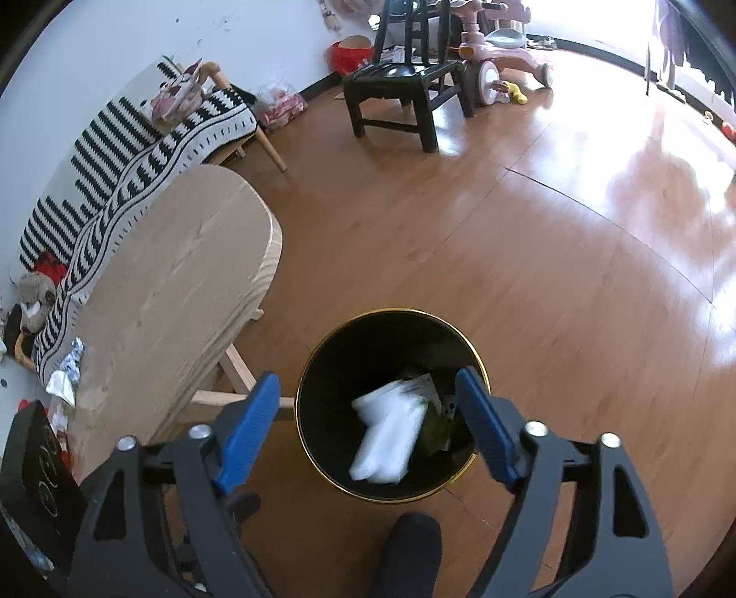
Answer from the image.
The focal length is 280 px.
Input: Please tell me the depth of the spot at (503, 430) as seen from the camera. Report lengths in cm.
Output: 7.1 centimetres
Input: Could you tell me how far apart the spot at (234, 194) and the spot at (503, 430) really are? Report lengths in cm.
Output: 34.4 centimetres
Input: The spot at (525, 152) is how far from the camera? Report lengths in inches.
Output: 30.3 inches
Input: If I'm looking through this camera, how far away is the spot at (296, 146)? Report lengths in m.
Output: 1.277 metres
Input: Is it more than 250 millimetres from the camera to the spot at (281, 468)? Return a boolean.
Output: True
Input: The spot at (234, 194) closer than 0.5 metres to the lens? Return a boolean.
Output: True
